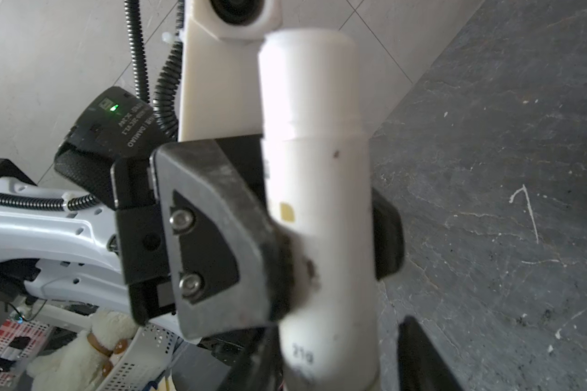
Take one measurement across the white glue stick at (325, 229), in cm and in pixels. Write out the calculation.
Physical span ≈ 1.9 cm
Endpoints: (284, 232), (373, 226)
Span in the image = √((373 - 284)² + (232 - 226)²) = 89 px
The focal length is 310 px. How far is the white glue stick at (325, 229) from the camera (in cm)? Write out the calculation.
Depth = focal length × physical span / span in the image = 310 × 1.9 / 89 = 6.6 cm
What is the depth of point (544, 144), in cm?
36.7
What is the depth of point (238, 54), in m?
0.132
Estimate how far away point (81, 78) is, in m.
0.565
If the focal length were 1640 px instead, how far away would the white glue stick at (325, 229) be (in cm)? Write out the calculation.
Depth = focal length × physical span / span in the image = 1640 × 1.9 / 89 = 35.0 cm
